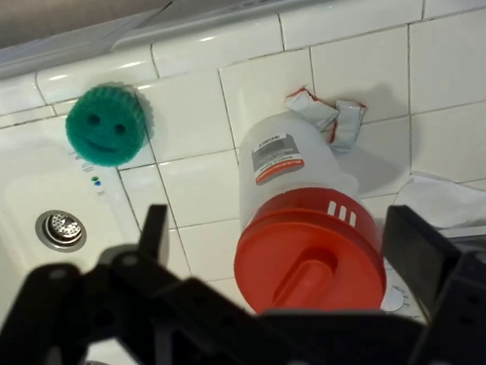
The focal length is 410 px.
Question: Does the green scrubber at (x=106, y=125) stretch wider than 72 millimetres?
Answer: yep

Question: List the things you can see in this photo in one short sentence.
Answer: A green smiley-face scrubber, a white container with a red lid, a crumpled wrapper, a white cloth or paper, a sink with a drain, white tiles and a black gripper.

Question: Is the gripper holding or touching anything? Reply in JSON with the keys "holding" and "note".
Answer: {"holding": null, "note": "The gripper's fingers are open on either side of a red-lidded white container, with no clear sign of a grip; whether they touch it is hard to tell."}

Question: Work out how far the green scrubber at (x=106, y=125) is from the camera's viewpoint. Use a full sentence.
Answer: The green scrubber at (x=106, y=125) has a depth from the camera of 497 millimetres.

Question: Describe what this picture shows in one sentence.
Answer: A black gripper reaches over a white tiled counter beside a sink, with a red-lidded white container between its fingers and a green smiley-face scrubber near the sink's edge.

